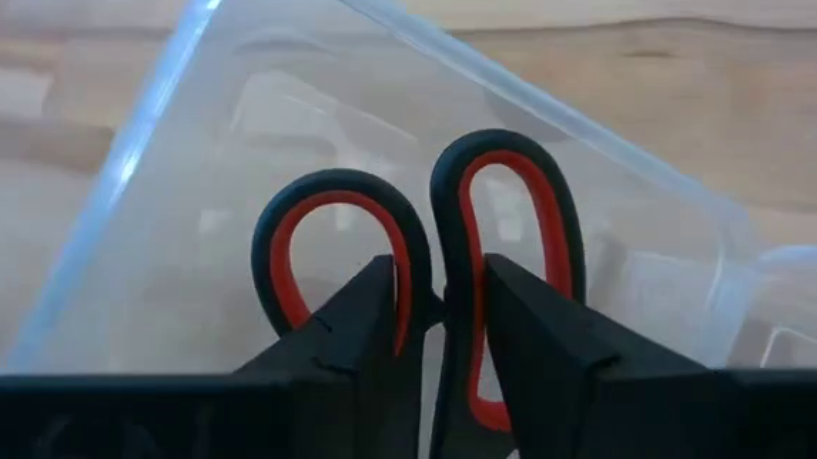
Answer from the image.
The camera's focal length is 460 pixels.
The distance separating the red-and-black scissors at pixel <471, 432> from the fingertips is 1.5in.
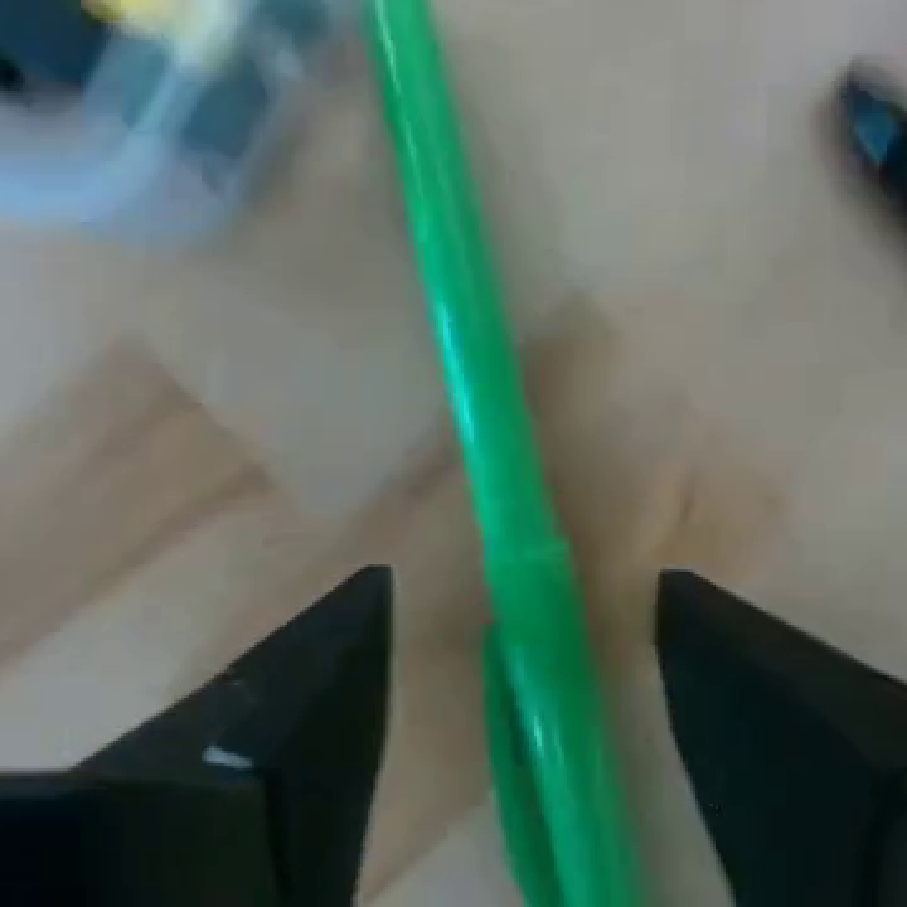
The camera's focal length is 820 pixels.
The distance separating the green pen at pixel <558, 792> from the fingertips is 0.9in.
